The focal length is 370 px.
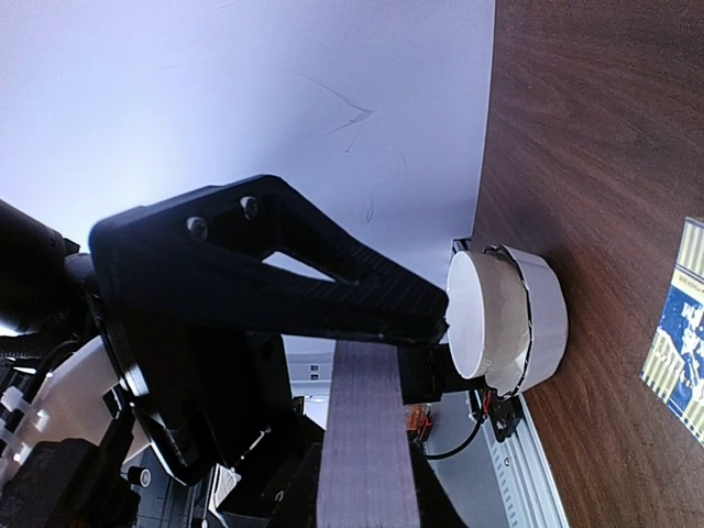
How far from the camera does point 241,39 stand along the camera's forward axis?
400mm

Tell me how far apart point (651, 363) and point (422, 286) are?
0.522ft

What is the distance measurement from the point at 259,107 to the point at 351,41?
5.88 inches

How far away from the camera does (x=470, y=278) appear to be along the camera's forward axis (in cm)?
30.0

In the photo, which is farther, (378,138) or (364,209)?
(364,209)

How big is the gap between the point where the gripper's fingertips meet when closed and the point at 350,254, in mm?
57

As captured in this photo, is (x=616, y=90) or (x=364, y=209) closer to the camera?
(x=616, y=90)

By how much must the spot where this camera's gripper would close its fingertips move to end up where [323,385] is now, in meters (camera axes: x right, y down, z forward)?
(-0.038, 0.080, 0.298)

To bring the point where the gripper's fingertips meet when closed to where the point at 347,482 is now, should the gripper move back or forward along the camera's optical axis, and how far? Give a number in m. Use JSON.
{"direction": "back", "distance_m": 0.027}

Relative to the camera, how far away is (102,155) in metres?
0.480

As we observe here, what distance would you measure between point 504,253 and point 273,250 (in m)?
0.234

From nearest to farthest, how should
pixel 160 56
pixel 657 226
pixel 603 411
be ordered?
pixel 657 226 → pixel 603 411 → pixel 160 56

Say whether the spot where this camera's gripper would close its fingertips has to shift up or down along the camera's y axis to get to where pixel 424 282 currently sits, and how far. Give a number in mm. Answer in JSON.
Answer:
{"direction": "up", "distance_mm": 50}

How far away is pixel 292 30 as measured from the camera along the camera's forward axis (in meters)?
0.398

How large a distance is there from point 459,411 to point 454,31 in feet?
1.859

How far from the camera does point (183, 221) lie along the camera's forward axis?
88 millimetres

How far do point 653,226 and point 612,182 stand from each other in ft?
0.158

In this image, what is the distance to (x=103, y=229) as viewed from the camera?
0.244 feet

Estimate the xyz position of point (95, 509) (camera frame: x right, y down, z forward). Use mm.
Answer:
(-73, 69, 70)

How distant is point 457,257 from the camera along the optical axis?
33.4cm

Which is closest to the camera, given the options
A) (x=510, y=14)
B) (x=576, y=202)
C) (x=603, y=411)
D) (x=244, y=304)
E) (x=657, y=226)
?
(x=244, y=304)

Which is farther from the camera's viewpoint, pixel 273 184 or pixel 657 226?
pixel 657 226

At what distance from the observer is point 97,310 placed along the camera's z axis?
0.300 ft

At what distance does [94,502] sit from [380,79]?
0.482 meters

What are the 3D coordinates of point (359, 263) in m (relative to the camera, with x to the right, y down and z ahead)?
(0.000, 0.001, 0.094)

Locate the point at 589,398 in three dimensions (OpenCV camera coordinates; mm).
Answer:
(174, 103, 231)

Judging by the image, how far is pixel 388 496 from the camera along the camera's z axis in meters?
0.061
